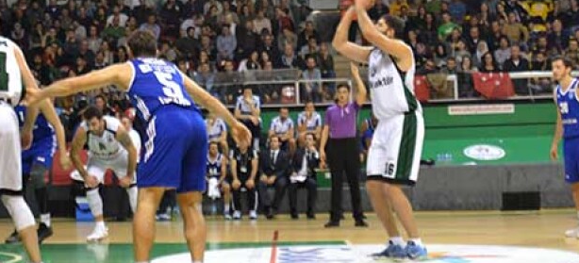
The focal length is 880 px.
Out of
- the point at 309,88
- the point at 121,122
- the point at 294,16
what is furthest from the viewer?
the point at 294,16

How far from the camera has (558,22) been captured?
962 inches

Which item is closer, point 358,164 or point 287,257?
point 287,257

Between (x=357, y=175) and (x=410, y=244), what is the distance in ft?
19.6

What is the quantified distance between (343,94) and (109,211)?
21.3 ft

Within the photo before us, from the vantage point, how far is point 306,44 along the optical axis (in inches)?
992

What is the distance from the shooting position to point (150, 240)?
5512 millimetres

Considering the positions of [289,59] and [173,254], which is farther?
[289,59]

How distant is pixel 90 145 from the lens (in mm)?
12545

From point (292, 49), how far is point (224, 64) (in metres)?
1.90

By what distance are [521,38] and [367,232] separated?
47.1ft

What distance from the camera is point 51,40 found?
24411mm

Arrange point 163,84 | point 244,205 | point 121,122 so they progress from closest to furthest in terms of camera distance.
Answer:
point 163,84
point 121,122
point 244,205

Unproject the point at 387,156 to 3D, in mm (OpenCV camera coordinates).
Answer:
(814, 214, 7599)

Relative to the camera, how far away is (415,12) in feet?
84.5

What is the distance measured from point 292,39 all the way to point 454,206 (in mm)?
7393

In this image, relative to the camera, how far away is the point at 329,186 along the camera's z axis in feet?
64.2

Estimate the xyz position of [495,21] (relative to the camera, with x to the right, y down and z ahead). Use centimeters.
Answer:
(562, -305, 2498)

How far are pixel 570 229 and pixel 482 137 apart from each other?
9.56m

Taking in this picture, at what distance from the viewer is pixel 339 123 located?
13800 mm

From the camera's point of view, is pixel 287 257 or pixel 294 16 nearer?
pixel 287 257

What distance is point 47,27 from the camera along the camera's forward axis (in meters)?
25.4

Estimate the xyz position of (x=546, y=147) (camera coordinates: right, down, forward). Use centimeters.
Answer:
(592, 36, 2134)
